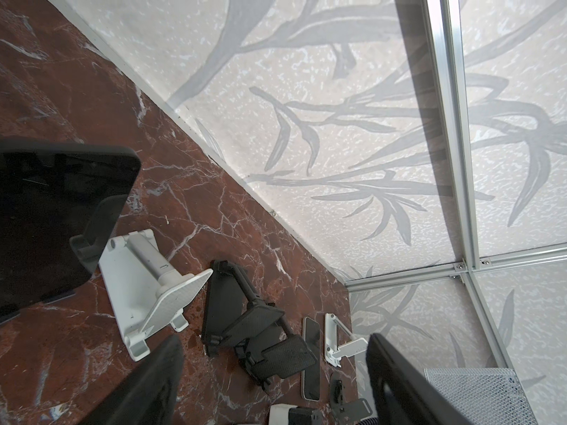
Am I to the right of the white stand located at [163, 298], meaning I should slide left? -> yes
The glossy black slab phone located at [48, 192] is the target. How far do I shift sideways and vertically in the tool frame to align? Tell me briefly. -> You'd move 11.8 cm left and 4.0 cm up.
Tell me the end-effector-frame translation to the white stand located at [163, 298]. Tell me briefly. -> Move 9.5 cm left, 6.9 cm down and 9.4 cm forward.
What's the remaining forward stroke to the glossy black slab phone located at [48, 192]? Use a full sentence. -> The approach-axis offset between the TCP and the glossy black slab phone located at [48, 192] is 5.6 cm.
